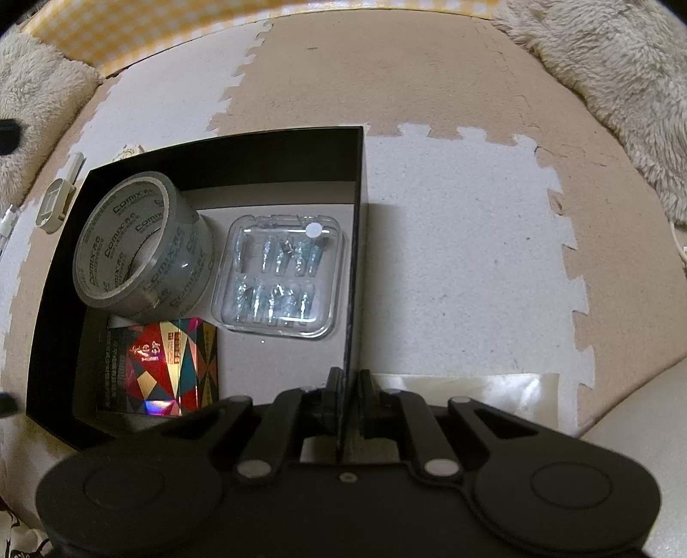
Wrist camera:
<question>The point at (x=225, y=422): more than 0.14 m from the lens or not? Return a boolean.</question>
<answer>false</answer>
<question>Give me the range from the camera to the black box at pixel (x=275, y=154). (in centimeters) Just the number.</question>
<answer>14.8</answer>
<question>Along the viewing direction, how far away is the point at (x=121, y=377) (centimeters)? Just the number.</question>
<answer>15.1</answer>
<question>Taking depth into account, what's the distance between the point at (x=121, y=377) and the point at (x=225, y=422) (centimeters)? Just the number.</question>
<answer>13.3</answer>
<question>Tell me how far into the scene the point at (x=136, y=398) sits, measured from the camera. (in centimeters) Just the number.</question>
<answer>14.6</answer>
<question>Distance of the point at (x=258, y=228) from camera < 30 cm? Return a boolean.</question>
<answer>true</answer>
